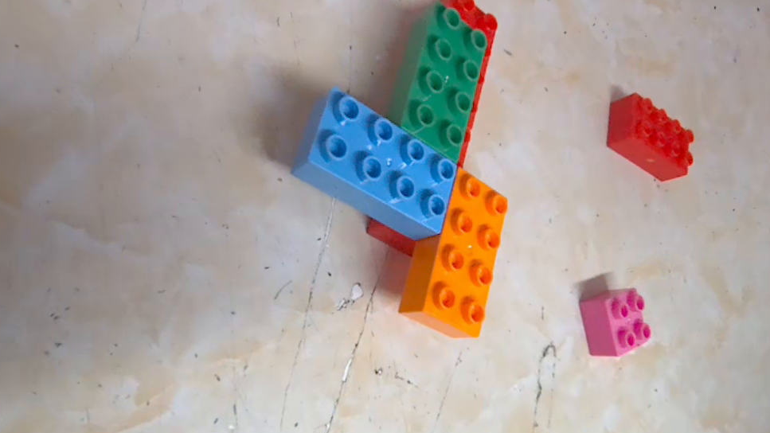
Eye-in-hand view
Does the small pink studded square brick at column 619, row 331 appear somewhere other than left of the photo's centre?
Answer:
yes
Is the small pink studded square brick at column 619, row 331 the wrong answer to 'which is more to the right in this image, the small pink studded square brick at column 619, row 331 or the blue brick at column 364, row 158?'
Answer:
no
